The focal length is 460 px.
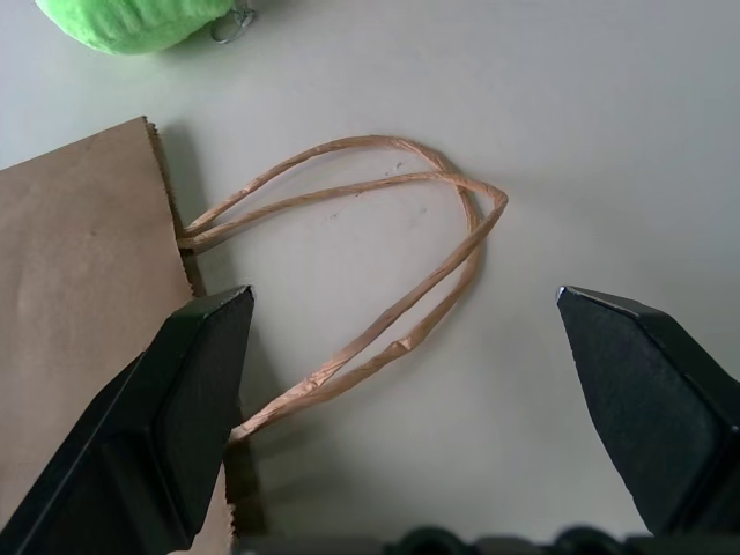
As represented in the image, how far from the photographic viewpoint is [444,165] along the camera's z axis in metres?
0.139

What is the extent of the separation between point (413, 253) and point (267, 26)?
119 millimetres

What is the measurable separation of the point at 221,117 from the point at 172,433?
0.137 meters

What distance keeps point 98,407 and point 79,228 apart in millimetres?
119

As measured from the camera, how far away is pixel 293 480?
4.61 inches

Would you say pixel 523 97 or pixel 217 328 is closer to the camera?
pixel 217 328

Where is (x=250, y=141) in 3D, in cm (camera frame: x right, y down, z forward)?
(-4.2, -4.9, 16.2)

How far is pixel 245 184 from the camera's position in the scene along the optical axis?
156mm

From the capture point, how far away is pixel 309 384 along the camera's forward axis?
0.123 meters

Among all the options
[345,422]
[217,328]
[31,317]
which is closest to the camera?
[217,328]

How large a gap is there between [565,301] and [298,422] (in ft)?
0.240

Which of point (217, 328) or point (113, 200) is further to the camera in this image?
point (113, 200)

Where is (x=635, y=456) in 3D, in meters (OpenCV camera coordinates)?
(0.045, 0.030, 0.077)

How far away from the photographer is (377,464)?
0.113 m

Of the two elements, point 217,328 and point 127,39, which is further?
point 127,39

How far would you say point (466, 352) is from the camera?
116mm

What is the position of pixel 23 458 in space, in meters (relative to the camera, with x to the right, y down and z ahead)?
(-0.098, 0.051, 0.129)

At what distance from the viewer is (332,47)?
0.168 m

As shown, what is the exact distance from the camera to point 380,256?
0.440 ft

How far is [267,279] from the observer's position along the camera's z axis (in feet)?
0.464

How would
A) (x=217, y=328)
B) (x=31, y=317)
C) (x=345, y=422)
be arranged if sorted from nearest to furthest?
(x=217, y=328)
(x=345, y=422)
(x=31, y=317)

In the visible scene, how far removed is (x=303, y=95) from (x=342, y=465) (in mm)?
124
